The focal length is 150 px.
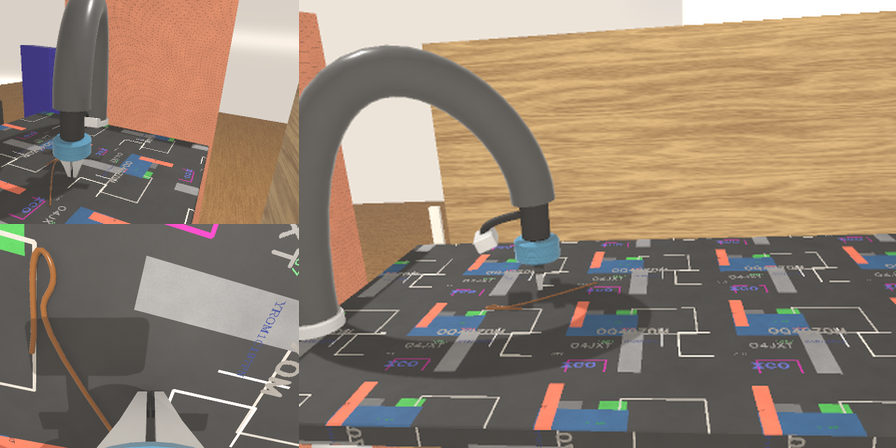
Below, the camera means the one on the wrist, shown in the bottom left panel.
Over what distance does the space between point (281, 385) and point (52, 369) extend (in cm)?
16.4

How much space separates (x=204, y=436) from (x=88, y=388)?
0.104 meters

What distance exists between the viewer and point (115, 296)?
88 millimetres

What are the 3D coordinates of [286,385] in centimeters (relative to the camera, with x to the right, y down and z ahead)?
(9.9, 3.6, 10.9)

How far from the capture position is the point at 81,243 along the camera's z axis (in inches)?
3.10

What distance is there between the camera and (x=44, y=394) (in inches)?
4.45

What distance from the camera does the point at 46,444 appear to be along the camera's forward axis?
0.432ft

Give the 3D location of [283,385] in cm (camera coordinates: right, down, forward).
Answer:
(9.7, 3.6, 10.9)

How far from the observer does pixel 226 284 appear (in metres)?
0.085

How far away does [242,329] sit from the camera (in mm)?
94

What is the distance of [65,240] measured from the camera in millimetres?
78

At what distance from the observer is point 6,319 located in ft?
0.306

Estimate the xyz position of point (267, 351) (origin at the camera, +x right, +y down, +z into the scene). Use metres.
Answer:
(0.078, 0.010, 0.099)

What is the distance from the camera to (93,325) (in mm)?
94
